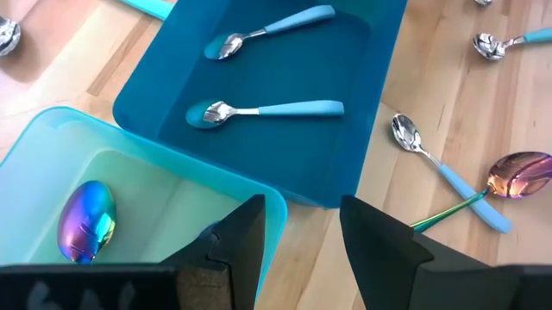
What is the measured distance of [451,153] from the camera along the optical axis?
29.5 centimetres

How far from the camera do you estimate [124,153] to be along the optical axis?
0.251 meters

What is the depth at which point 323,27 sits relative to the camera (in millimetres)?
317

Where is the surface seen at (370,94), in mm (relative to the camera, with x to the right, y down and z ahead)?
(83, -57, 251)

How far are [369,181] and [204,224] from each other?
161mm

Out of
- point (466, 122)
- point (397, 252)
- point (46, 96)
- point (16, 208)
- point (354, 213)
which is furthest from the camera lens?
point (466, 122)

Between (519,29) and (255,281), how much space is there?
46.5 centimetres

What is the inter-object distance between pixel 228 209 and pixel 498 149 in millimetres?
297

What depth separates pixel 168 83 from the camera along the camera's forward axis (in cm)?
25.4

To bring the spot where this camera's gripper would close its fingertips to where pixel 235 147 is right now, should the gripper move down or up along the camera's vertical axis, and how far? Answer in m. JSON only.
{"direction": "up", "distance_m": 0.029}

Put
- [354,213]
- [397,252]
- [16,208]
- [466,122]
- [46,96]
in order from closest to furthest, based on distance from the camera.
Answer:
1. [397,252]
2. [354,213]
3. [16,208]
4. [46,96]
5. [466,122]

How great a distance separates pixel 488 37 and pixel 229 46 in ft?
0.988

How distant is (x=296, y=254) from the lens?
0.811 feet

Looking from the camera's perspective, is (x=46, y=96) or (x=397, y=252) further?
(x=46, y=96)

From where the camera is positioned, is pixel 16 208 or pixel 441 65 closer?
pixel 16 208

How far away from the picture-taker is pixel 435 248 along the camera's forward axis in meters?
0.065

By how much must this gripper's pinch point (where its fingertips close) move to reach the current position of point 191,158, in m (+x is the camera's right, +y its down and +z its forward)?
(-0.071, -0.019, 0.085)

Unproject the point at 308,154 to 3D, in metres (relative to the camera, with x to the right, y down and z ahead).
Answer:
(0.029, -0.003, 0.274)

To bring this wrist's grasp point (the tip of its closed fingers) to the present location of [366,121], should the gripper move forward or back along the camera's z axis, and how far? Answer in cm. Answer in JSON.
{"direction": "forward", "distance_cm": 12.5}

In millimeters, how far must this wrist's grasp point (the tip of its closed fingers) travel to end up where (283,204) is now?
83

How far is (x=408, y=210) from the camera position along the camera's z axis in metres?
0.272

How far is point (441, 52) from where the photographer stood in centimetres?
33.1

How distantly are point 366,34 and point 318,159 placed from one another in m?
0.163

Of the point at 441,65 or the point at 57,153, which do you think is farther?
the point at 441,65

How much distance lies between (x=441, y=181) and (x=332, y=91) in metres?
0.145

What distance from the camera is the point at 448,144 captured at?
29.8 cm

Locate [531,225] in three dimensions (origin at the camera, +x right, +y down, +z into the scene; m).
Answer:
(0.259, 0.069, 0.283)
